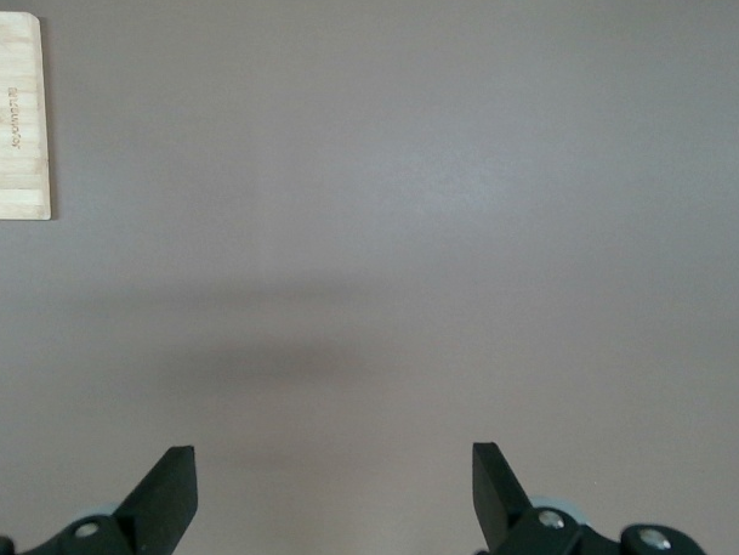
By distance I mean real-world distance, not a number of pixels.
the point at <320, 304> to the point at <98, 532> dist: 49.2 cm.
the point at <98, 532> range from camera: 10.2 cm.
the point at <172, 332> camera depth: 59.6 cm.
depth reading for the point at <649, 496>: 62.2 cm.
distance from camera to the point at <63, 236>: 58.2 cm.
